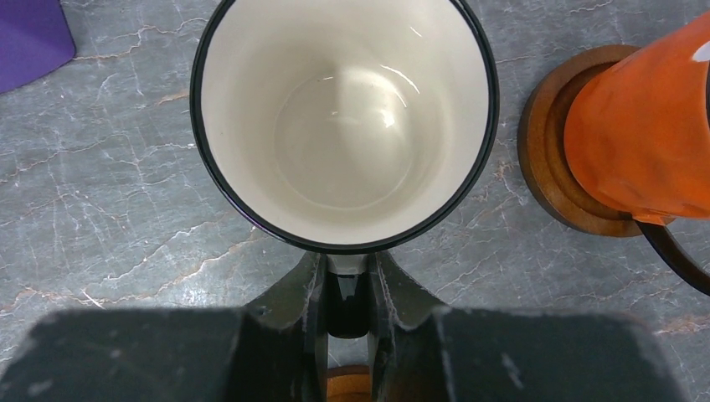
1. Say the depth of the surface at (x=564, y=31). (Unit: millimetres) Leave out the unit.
214
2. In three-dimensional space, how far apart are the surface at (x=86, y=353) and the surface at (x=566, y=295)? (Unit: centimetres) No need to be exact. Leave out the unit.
24
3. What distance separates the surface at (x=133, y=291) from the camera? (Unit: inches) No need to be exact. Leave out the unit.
8
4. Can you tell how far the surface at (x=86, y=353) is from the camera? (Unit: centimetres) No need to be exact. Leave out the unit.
3
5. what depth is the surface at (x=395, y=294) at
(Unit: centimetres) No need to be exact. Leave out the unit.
9
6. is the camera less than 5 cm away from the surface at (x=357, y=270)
No
